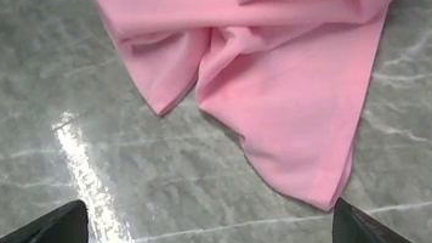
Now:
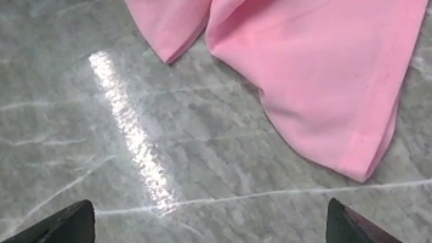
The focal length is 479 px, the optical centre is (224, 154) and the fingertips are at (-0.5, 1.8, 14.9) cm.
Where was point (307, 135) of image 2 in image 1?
[281, 172]
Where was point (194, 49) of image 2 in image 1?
[184, 104]
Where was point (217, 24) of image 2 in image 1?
[205, 84]
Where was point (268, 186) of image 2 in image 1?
[249, 217]
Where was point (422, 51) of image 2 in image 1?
[370, 106]
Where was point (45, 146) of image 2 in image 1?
[51, 187]
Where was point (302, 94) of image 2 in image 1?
[277, 139]
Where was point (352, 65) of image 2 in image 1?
[315, 116]
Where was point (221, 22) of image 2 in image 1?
[208, 82]
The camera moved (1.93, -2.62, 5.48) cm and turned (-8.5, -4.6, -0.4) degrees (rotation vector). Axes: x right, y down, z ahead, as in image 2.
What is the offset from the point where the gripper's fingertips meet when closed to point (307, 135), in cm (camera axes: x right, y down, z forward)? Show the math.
Match in image 1: (281, 172)
Lens distortion: small
Corrected for the turn = (281, 172) rotated by (8.5, 4.6, 0.4) degrees = (321, 101)
Disparity in y = 101 - 135 = -34 px
Pixels from centre = 101 - 154 = -53 px
Depth = (focal length * move down - pixels from centre * move ahead) / disparity = (479 * (-2.62) - (-53) * 5.48) / (-34) = (-1254.98 - (-290.44)) / (-34) = -964.54 / (-34) = 28.4 cm
Right of the camera = (x - centre x) * depth / focal length = (307 - 224) * 28.4 / 479 = 4.9 cm
Down from the camera = (y - centre y) * depth / focal length = (135 - 154) * 28.4 / 479 = -1.1 cm
Offset = (right, down, depth) - fingertips = (4.9, -1.1, 28.4) - (-0.5, 1.8, 14.9) = (5.4, -2.9, 13.5) cm
Would the fingertips close on that exact spot? no
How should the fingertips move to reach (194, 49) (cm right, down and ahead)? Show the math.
Match in image 1: (184, 104)
Lens distortion: small
Corrected for the turn = (184, 104) rotated by (8.5, 4.6, 0.4) degrees = (223, 31)
Disparity in x = 223 - 194 = 29 px
Pixels from centre = 223 - 224 = -1 px
Depth = (focal length * move right - pixels from centre * move ahead) / disparity = (479 * 1.93 - (-1) * 5.48) / 29 = (924.47 - (-5.48)) / 29 = 929.95 / 29 = 32.1 cm
Right of the camera = (x - centre x) * depth / focal length = (194 - 224) * 32.1 / 479 = -2.0 cm
Down from the camera = (y - centre y) * depth / focal length = (49 - 154) * 32.1 / 479 = -7.0 cm
Offset = (right, down, depth) - fingertips = (-2.0, -7.0, 32.1) - (-0.5, 1.8, 14.9) = (-1.5, -8.8, 17.2) cm
Would the fingertips close on that exact spot? no
